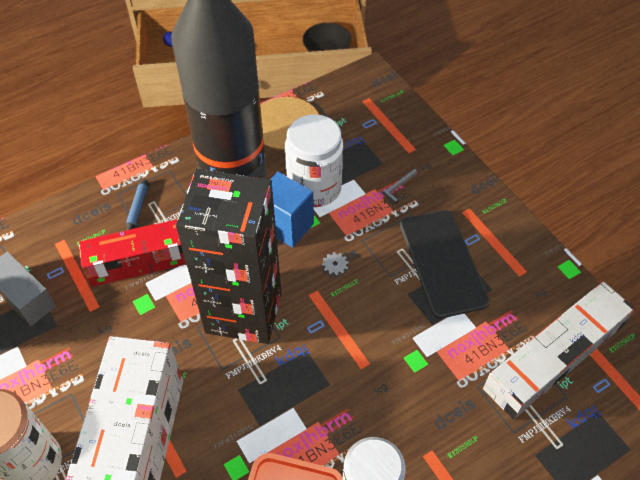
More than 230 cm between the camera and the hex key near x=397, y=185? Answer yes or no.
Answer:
No.
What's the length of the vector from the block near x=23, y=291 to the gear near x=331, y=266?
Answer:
35.3 cm.
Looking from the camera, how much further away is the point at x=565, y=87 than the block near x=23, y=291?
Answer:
152.3 cm.
